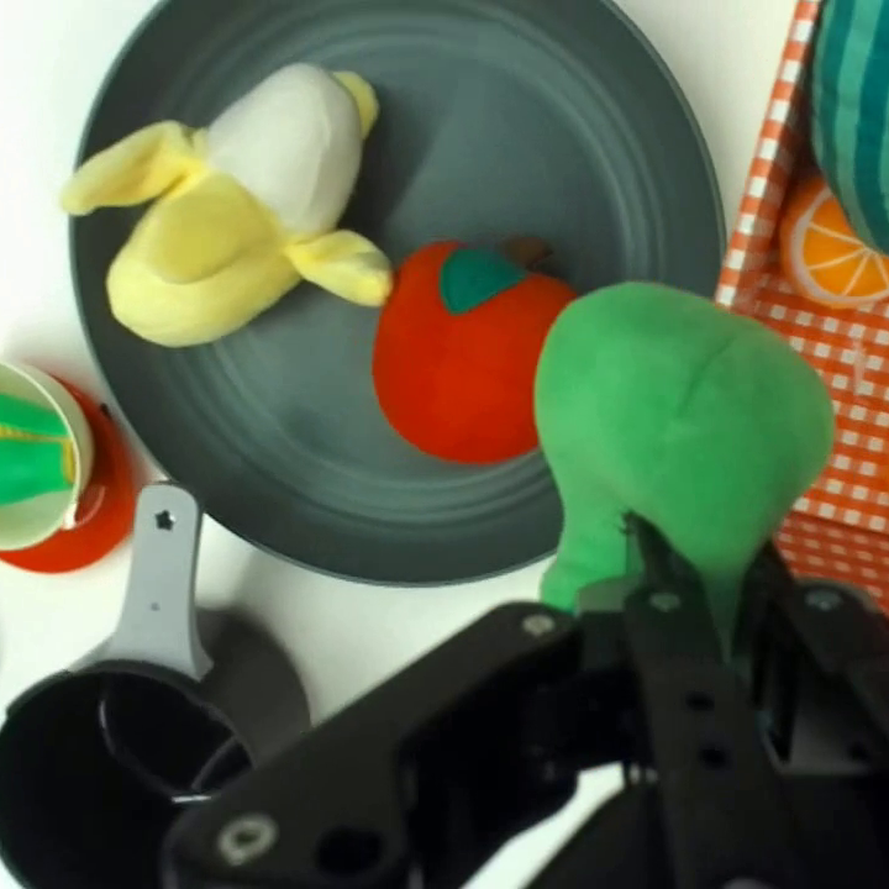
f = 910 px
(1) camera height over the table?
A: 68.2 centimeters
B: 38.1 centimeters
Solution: B
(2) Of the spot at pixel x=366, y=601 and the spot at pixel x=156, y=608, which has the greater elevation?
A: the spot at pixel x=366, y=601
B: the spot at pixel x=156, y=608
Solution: B
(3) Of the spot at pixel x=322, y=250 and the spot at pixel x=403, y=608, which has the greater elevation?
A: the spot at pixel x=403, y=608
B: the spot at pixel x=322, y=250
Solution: B
